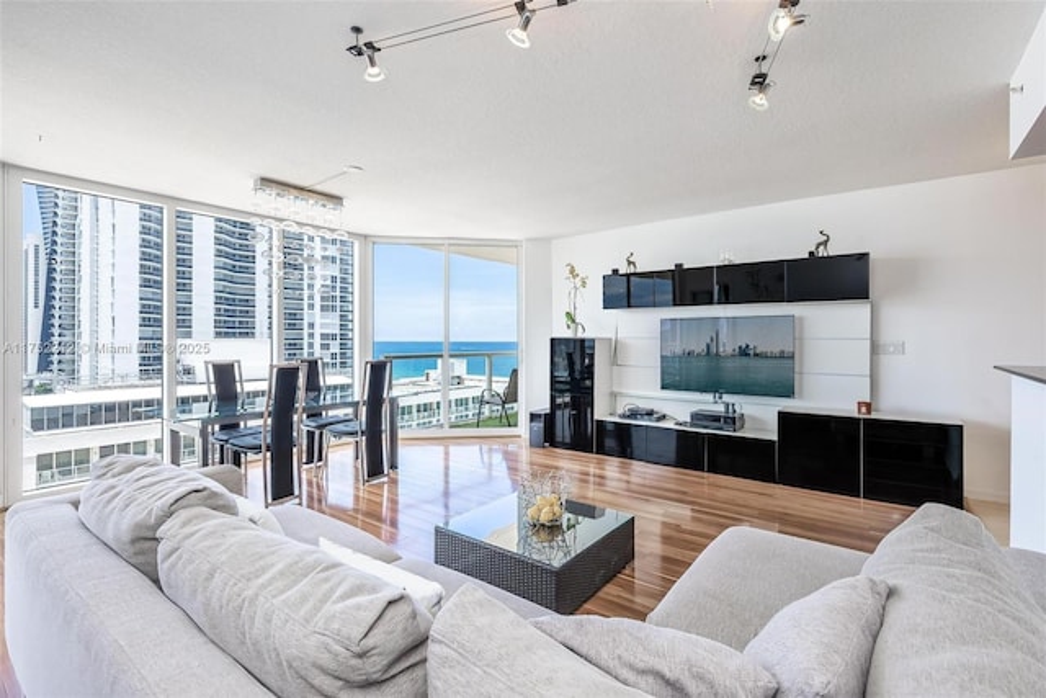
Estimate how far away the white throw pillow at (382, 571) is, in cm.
115.0
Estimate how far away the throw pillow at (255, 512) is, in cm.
151.0
